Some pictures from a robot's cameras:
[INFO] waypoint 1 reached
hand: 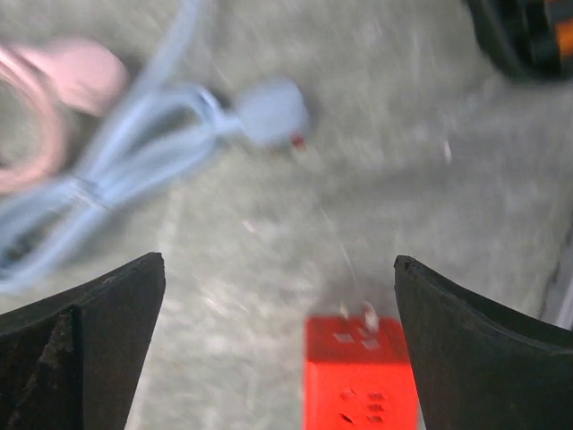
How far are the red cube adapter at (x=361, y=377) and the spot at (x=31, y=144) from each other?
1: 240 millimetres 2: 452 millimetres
1
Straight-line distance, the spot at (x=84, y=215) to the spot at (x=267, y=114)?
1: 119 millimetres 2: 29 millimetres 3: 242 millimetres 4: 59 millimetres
1
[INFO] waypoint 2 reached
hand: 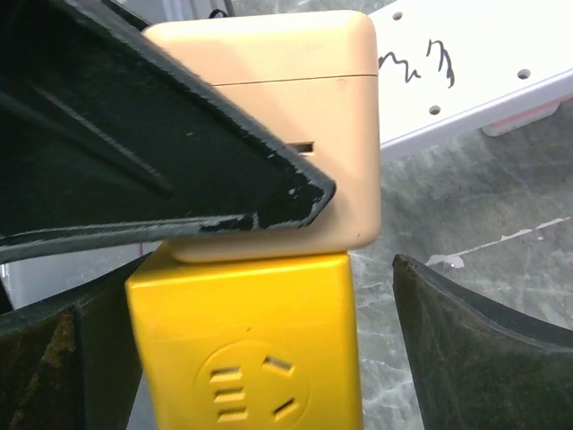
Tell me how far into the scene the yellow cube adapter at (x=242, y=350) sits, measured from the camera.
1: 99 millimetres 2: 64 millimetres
1
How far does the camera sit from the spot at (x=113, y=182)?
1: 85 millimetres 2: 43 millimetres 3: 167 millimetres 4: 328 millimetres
1
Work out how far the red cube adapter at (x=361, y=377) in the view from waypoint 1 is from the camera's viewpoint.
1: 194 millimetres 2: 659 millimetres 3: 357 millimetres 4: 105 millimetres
1
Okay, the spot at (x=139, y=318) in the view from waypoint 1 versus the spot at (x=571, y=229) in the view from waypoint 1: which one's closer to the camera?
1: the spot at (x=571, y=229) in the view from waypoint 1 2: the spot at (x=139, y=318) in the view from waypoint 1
2
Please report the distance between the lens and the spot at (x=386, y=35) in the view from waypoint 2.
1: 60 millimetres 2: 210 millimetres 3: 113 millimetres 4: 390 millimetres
2
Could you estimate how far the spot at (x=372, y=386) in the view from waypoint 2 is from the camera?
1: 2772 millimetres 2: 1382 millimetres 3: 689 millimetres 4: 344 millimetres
4
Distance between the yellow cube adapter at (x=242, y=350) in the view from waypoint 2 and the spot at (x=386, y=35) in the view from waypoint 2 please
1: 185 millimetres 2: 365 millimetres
1
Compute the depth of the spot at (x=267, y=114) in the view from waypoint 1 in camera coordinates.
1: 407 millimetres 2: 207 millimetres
2
